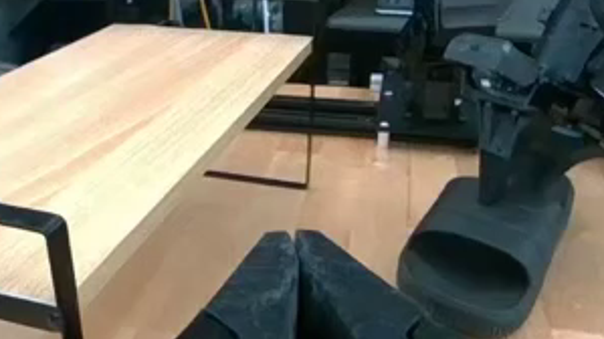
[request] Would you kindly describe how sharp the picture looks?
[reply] The picture looks rather soft and slightly blurry, with little fine detail.
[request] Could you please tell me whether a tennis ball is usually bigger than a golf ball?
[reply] Yes, a tennis ball is usually bigger than a golf ball.
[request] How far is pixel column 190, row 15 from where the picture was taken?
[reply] 44.5 inches
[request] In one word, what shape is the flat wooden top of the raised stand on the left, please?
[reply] Rectangular
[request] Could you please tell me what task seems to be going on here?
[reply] Handling a slide sandal
